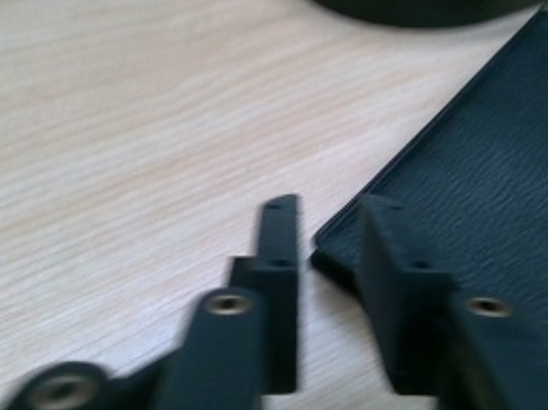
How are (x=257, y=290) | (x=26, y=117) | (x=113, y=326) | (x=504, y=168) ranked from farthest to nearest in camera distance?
(x=26, y=117)
(x=504, y=168)
(x=113, y=326)
(x=257, y=290)

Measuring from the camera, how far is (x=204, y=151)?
19.2cm

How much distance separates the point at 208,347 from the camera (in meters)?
0.062

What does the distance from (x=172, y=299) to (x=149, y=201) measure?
4.4cm

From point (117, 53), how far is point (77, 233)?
0.388 ft

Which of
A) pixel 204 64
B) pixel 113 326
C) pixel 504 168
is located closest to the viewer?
pixel 113 326

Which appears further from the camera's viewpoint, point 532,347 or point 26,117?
point 26,117

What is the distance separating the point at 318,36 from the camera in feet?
0.807

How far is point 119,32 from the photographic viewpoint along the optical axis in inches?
10.09

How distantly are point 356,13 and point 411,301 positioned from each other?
0.213m

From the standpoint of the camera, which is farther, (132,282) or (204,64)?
(204,64)

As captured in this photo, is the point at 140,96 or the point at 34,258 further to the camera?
the point at 140,96

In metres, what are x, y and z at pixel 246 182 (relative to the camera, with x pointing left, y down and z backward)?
(0.011, -0.009, -0.179)

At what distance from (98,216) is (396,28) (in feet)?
0.597

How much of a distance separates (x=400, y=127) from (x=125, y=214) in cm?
11.8

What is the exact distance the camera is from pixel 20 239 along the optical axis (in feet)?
0.543

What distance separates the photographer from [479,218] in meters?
0.155

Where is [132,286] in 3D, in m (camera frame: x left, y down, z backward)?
(0.046, 0.027, -0.152)

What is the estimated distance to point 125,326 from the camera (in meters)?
0.143

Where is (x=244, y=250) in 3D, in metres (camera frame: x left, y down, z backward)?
(0.010, 0.016, -0.158)

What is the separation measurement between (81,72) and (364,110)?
0.466ft

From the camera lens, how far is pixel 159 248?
0.528ft

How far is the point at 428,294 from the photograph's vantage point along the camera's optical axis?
0.074 m
